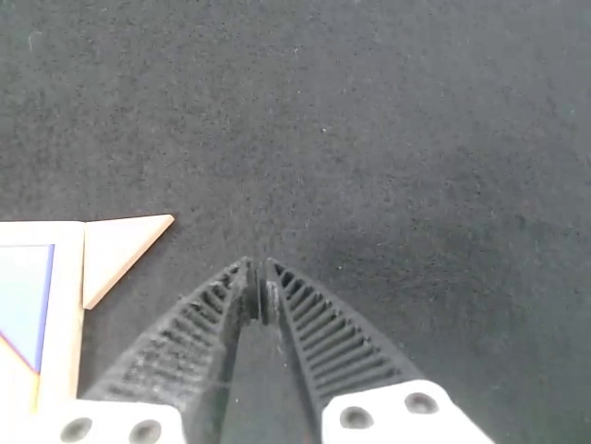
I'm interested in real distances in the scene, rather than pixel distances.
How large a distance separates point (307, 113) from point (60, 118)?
0.376ft

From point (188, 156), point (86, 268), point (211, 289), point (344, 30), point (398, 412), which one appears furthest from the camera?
point (344, 30)

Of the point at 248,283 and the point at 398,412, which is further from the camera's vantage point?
the point at 248,283

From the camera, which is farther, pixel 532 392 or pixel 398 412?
pixel 532 392

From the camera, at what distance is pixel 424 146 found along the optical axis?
0.20 meters

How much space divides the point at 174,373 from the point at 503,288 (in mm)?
154

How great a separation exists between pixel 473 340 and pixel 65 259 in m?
0.17

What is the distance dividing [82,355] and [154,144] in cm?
9.4

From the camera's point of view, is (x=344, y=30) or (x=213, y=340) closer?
(x=213, y=340)

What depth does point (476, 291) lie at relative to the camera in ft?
0.60

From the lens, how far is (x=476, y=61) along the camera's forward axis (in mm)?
220

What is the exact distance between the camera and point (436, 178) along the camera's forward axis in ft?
0.65

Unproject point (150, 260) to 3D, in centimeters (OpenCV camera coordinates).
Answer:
(-5.9, 1.9, 17.7)

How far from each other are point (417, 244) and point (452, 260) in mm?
17

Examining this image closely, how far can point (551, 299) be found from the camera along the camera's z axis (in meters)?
0.19

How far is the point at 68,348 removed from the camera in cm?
15.9

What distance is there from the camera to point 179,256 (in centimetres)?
17.9

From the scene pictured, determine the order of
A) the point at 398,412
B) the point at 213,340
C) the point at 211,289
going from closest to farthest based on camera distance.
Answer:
the point at 398,412 < the point at 213,340 < the point at 211,289

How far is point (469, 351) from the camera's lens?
177 millimetres

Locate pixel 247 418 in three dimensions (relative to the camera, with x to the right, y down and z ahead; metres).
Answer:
(-0.016, 0.078, 0.163)

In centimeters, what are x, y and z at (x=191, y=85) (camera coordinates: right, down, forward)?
(-4.8, -6.3, 20.4)

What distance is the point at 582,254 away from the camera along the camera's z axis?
192 mm

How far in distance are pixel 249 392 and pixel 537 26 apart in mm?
238
